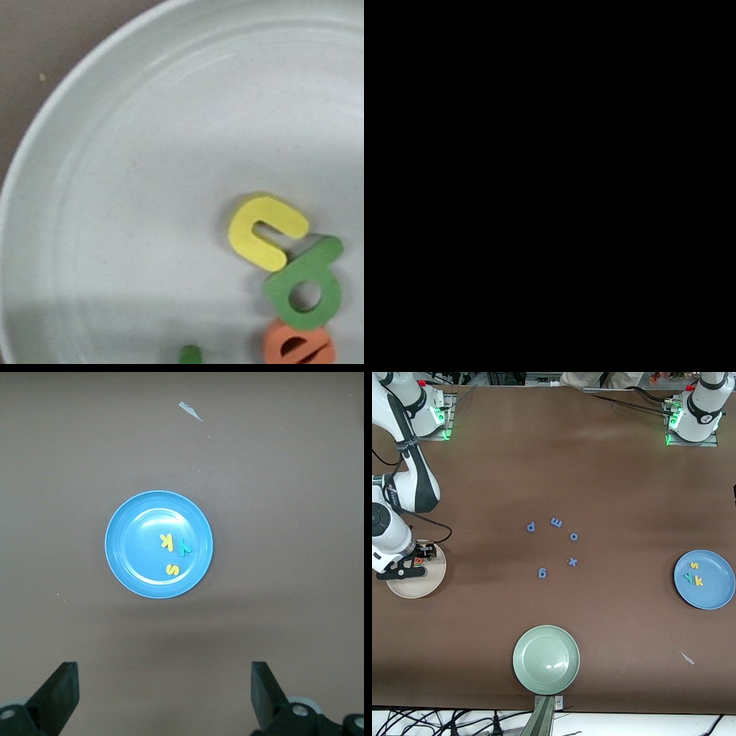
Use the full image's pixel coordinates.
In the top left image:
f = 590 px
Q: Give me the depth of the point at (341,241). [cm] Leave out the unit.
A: 20.8
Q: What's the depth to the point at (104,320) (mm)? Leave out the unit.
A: 216
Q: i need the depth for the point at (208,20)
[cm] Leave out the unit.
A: 18.2
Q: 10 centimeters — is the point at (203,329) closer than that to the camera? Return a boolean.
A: False
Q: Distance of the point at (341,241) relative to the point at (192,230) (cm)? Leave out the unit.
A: 5.4
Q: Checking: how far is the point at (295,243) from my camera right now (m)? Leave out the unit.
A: 0.209
